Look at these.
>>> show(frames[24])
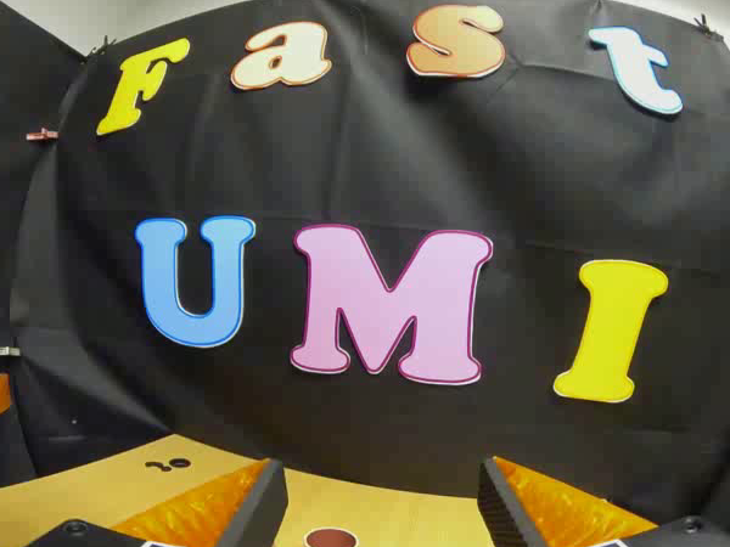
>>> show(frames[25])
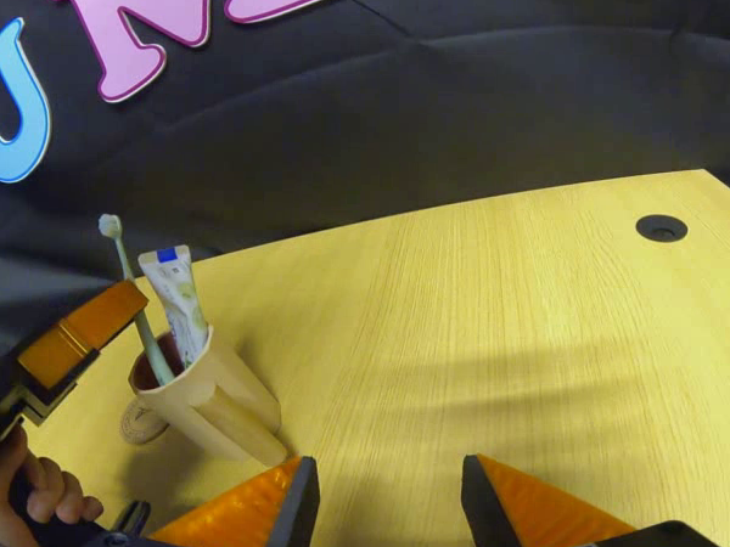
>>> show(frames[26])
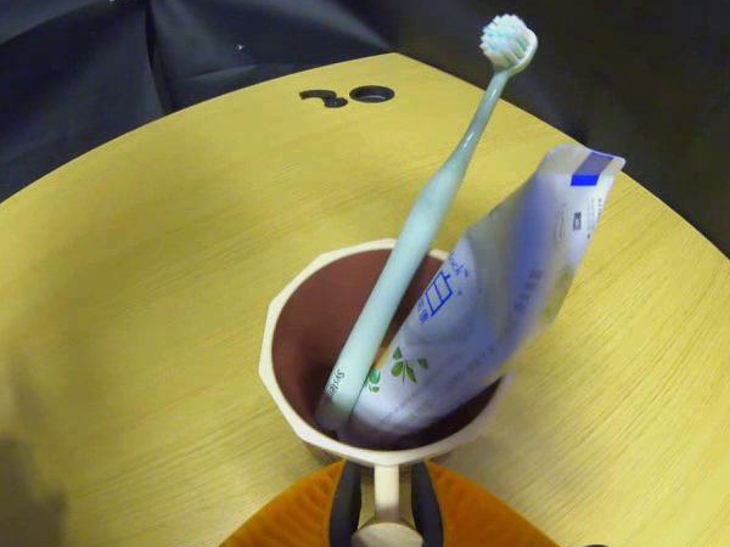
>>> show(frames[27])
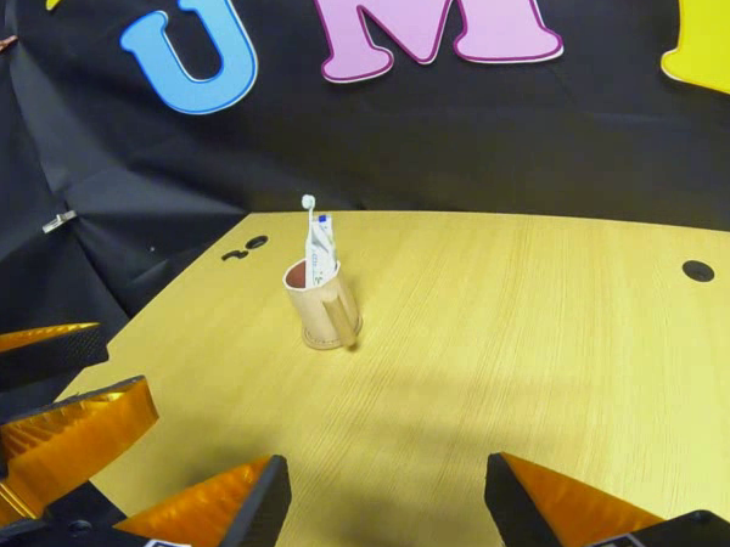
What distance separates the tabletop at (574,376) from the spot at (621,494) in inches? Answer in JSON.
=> {"value_in": 6.2}
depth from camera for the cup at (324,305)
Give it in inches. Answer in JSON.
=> {"value_in": 18.4}
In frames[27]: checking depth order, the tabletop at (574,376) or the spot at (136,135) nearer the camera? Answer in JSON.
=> {"value": "tabletop at (574,376)"}
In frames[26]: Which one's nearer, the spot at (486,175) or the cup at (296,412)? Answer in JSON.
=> {"value": "cup at (296,412)"}
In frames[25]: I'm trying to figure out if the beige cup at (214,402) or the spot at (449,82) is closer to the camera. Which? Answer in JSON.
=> {"value": "beige cup at (214,402)"}
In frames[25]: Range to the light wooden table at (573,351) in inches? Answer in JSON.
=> {"value_in": 8.4}
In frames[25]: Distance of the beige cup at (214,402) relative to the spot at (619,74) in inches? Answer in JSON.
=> {"value_in": 19.6}
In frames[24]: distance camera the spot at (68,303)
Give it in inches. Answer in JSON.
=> {"value_in": 33.9}
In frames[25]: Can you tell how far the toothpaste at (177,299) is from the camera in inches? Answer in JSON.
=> {"value_in": 8.7}
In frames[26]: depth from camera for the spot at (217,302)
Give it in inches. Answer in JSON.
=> {"value_in": 9.6}
